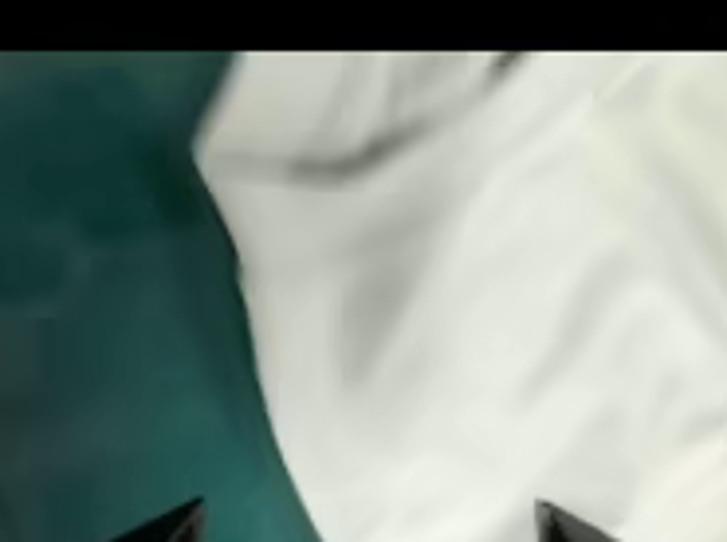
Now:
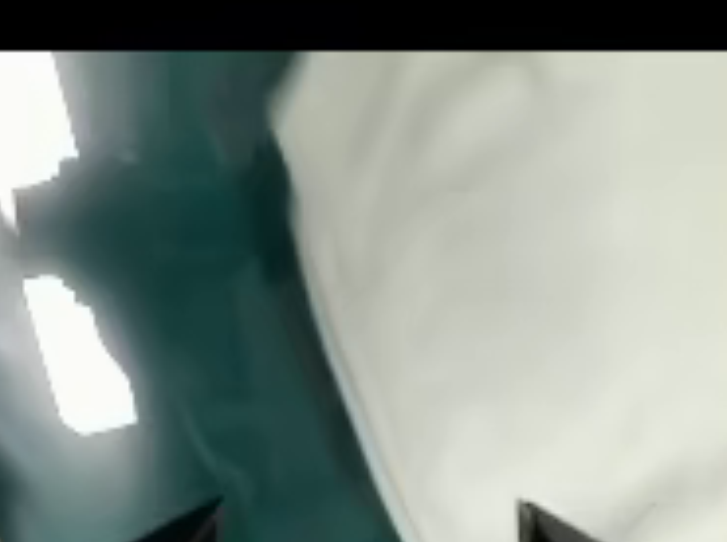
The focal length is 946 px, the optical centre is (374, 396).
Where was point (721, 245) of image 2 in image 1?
out of view
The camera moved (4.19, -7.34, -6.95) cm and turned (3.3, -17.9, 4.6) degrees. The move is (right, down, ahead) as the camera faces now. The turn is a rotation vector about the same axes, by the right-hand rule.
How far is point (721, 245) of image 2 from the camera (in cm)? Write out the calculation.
Same point in image 1: out of view, so can't triangulate
Depth by eye ≈ 29.6 cm
